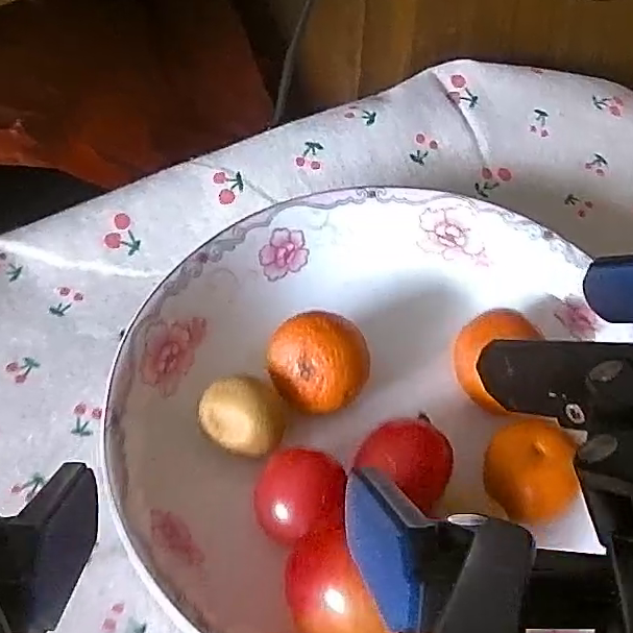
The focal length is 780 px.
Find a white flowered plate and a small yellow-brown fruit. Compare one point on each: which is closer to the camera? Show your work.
White flowered plate: pixel (394, 247), depth ≈ 28.2 cm
Small yellow-brown fruit: pixel (241, 417), depth ≈ 23.4 cm
Depths: 23.4 < 28.2
Closer: small yellow-brown fruit
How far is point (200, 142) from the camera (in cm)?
42.2
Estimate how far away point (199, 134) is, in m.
0.42
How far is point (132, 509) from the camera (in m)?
0.21
